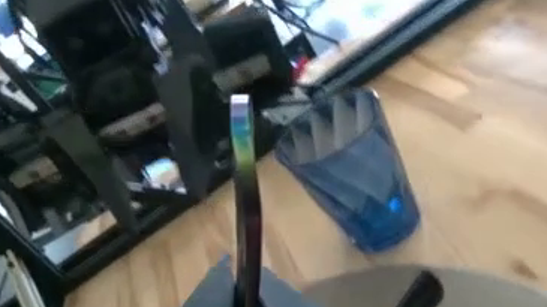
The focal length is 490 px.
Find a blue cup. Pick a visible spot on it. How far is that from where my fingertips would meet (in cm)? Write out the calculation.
Where the fingertips would meet: at (249, 293), depth ~ 10.9 cm
Blue cup: at (357, 150), depth ~ 34.6 cm
Forward = object depth - fingertip depth = 34.6 - 10.9 = 23.7 cm
Right of the fingertips ~ 9.9 cm
Down from the fingertips ~ -6.0 cm
Straight-line distance = sqrt(forward**2 + right**2 + down**2) = sqrt(23.7**2 + 9.9**2 + (-6.0)**2) = 26.4 cm
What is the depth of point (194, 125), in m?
0.252
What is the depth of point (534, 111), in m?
0.412
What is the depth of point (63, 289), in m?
0.705
